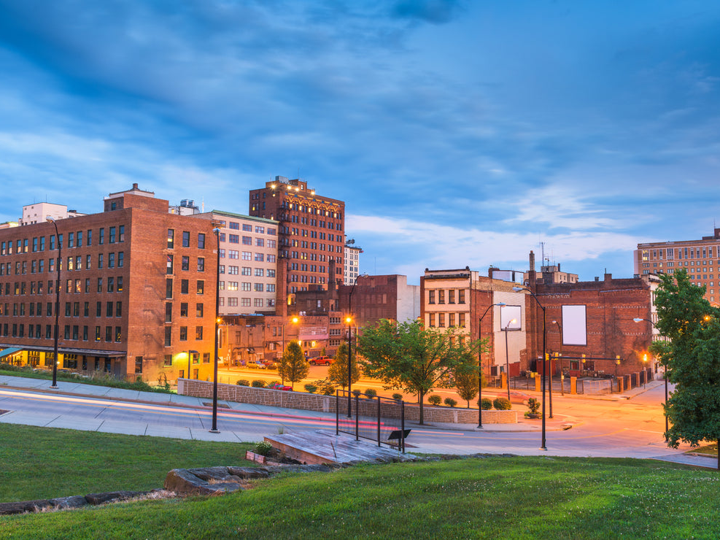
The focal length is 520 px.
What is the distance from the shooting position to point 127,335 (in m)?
61.5

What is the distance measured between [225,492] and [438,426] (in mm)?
32494

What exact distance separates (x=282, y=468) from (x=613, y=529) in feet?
28.5

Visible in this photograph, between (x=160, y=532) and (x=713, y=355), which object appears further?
(x=713, y=355)

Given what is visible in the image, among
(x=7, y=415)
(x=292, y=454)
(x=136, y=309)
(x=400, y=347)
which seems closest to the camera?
(x=292, y=454)

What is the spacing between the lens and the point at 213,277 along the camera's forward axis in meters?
74.3

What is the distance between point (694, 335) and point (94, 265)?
6537cm

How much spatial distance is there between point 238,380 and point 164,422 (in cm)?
3272

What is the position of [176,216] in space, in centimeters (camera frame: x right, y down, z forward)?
(-2456, -715, 6865)

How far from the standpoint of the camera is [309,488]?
11.2 meters

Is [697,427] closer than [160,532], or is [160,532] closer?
[160,532]

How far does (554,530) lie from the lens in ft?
29.6

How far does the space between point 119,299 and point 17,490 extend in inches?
2189

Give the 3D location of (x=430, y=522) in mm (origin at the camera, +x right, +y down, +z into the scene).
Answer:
(1274, 4556, 9300)

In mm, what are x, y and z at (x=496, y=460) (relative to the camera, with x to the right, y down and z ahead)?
(5210, 7293, 19751)

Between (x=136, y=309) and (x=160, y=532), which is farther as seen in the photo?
(x=136, y=309)

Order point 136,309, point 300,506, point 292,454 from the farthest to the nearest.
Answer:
point 136,309
point 292,454
point 300,506

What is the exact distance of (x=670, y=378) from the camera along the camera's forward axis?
27.7m

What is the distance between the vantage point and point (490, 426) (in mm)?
41534

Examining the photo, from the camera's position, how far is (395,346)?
40402 mm

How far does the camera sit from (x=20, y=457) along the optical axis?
14613mm

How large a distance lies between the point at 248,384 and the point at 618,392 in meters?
45.5

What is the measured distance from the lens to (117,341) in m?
62.5
